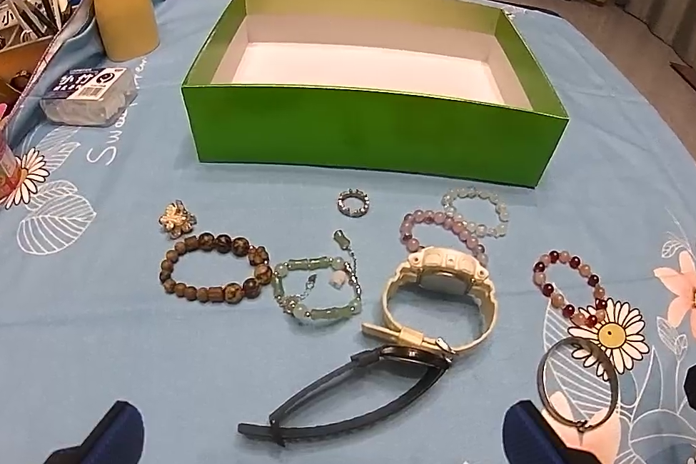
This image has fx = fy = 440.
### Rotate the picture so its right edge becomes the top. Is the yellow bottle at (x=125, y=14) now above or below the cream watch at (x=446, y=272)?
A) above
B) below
B

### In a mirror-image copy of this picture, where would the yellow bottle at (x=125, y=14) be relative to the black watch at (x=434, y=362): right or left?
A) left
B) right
B

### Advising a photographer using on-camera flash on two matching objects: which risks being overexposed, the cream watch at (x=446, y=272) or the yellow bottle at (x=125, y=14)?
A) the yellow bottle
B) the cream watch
B

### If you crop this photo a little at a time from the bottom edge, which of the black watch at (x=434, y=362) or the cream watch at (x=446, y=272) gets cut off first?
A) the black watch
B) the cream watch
A

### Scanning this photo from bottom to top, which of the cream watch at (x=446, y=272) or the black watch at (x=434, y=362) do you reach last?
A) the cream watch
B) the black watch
A

